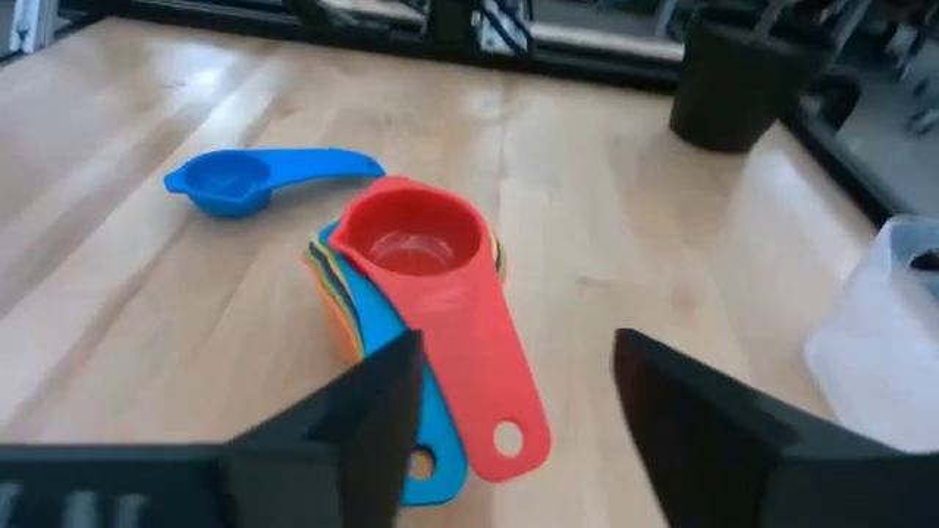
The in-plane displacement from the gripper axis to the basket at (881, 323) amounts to 18.1 cm right and 4.6 cm down.
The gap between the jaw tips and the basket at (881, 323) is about 21.3 cm.
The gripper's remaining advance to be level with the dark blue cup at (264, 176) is 19.6 cm.
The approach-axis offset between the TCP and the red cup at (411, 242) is 10.2 cm.
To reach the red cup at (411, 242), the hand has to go left.
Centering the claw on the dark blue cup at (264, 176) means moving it 13.7 cm left and 0.6 cm up.
